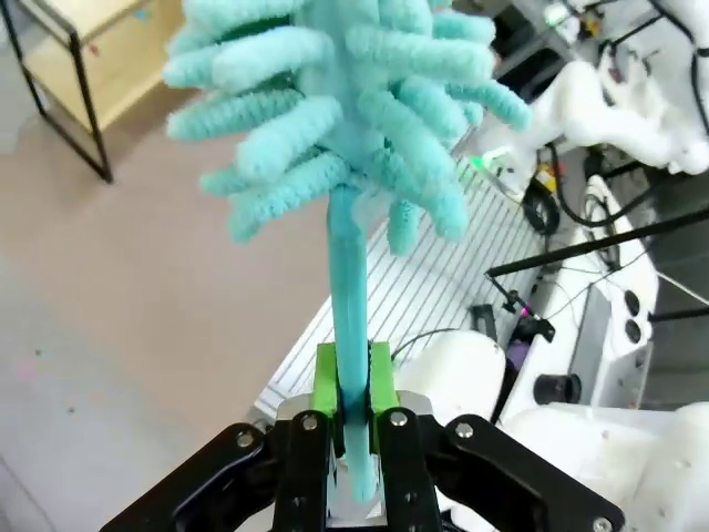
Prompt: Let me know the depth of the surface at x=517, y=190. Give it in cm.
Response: Approx. 111 centimetres

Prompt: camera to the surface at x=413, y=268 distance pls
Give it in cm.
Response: Approx. 93 centimetres

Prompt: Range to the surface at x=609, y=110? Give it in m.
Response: Approx. 0.77 metres

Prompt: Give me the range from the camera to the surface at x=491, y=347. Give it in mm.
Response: Approx. 511 millimetres

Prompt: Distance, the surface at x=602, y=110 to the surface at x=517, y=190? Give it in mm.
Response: Approx. 383 millimetres

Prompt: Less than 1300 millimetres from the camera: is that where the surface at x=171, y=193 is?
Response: Yes

